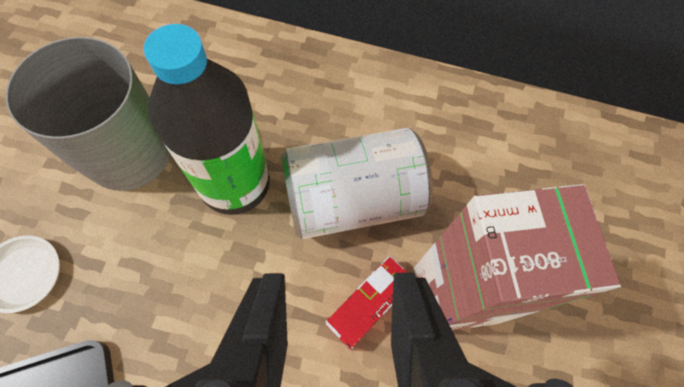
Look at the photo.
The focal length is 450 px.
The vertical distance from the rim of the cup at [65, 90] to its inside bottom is 0.101 m.
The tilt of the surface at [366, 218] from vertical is 17 degrees.
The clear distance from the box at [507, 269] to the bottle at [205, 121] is 0.144 m.
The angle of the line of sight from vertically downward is 22 degrees.
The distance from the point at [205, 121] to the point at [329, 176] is 0.101 m.
